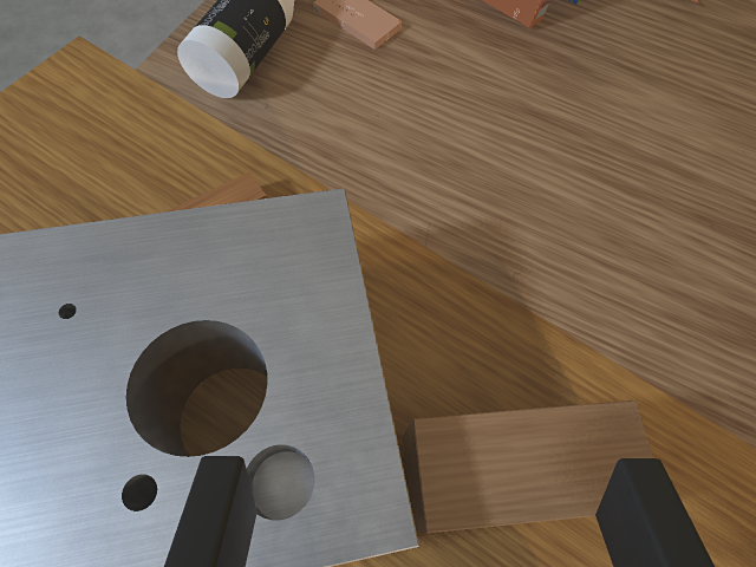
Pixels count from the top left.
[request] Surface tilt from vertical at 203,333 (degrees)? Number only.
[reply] 0
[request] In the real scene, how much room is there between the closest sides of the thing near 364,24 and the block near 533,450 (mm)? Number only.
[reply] 278
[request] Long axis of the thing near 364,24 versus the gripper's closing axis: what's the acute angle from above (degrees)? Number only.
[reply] 40
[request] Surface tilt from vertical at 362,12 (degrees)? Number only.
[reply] 90
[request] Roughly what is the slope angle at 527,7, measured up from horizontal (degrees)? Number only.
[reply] 79
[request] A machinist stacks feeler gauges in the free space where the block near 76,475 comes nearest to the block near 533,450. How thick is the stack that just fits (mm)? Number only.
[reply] 6
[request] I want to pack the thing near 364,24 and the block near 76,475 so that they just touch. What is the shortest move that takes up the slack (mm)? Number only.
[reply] 175
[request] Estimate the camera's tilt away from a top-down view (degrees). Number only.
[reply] 25
